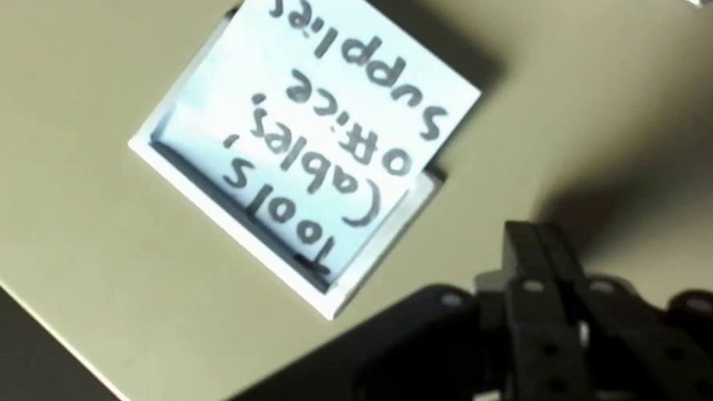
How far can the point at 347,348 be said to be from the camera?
0.341ft

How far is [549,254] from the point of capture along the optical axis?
14.1cm

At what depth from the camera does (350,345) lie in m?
0.105

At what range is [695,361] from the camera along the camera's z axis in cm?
9.0

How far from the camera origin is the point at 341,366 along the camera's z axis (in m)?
0.099
